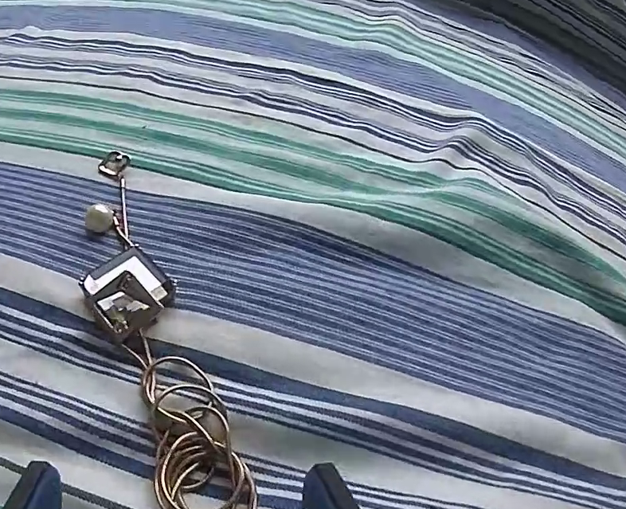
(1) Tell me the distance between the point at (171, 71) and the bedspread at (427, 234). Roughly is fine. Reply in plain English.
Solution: As the crow flies, the point at (171, 71) to the bedspread at (427, 234) is 17 cm.
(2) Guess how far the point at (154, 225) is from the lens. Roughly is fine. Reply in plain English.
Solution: The camera sees the point at (154, 225) at a depth of 18 cm.
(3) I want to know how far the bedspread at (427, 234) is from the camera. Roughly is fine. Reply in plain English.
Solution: From where the picture was taken, the bedspread at (427, 234) is about 20 cm away.
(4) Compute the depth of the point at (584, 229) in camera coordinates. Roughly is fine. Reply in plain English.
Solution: From the viewpoint of this photo, the point at (584, 229) is 25 cm away.
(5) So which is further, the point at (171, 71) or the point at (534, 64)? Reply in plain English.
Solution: Of the point at (171, 71) and the point at (534, 64), the one farther from the camera is the point at (534, 64).
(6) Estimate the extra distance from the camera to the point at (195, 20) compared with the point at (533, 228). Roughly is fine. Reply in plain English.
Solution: The point at (195, 20) is farther from the camera than the point at (533, 228) by 10 cm.
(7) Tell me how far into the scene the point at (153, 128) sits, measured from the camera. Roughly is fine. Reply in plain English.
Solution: From the look of it, the point at (153, 128) is 23 cm from the camera.
